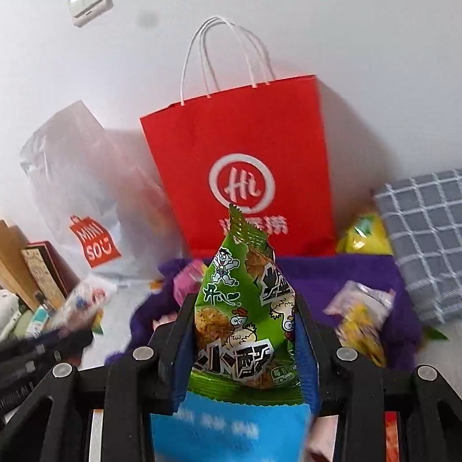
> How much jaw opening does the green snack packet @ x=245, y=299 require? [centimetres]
Just about 4.0 centimetres.
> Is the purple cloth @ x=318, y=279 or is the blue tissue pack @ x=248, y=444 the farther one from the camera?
The purple cloth is farther.
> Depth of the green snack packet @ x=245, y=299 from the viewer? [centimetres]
10.7 centimetres from the camera.
